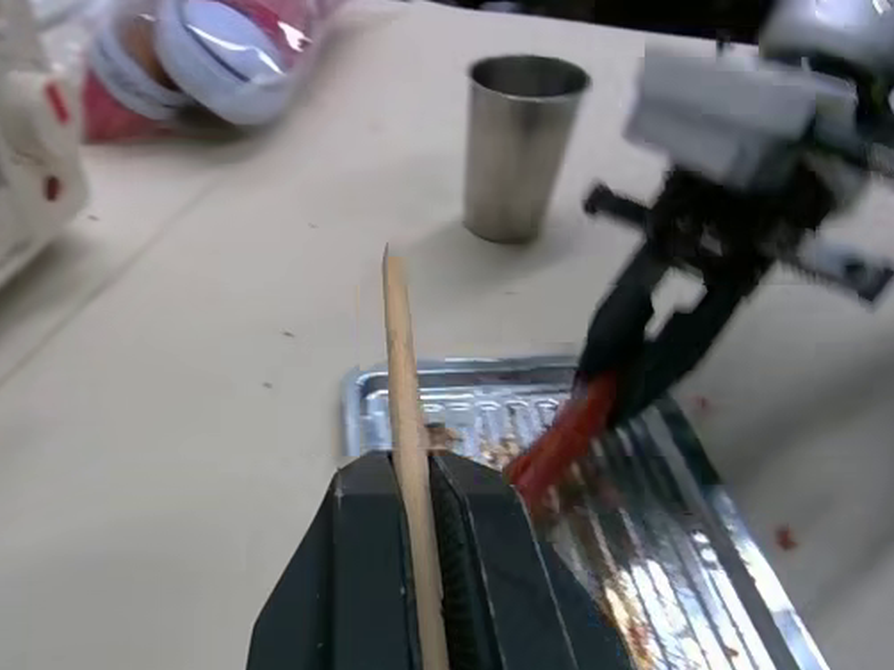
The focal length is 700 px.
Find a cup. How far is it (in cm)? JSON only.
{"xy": [540, 111], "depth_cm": 34.4}
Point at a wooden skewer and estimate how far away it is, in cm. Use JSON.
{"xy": [408, 435], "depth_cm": 9.9}
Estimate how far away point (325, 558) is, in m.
0.073
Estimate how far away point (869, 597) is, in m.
0.237
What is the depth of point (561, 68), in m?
0.369
